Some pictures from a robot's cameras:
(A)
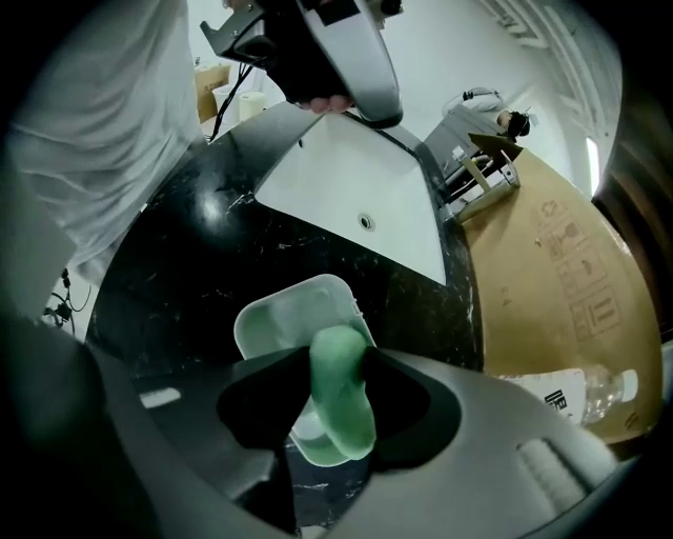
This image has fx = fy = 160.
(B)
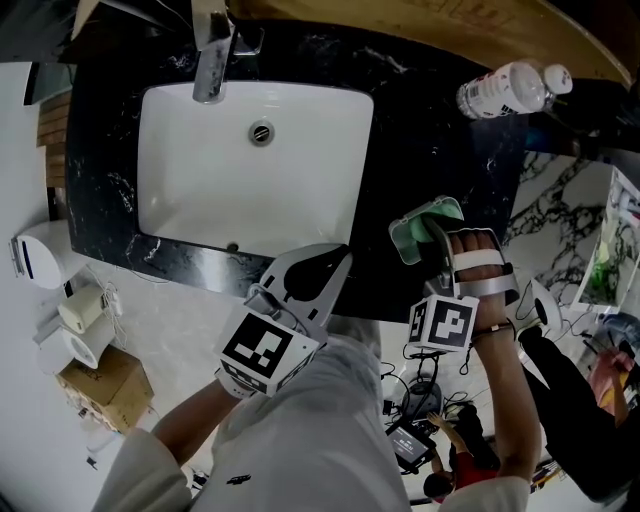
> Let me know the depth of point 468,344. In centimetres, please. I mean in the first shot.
19 cm
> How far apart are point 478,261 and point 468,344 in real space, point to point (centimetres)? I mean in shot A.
19 cm
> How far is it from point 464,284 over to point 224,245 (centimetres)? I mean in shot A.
34 cm
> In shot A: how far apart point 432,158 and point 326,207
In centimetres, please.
60 cm
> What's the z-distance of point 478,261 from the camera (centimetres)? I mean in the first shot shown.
27 cm
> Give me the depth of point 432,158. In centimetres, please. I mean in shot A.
48 cm
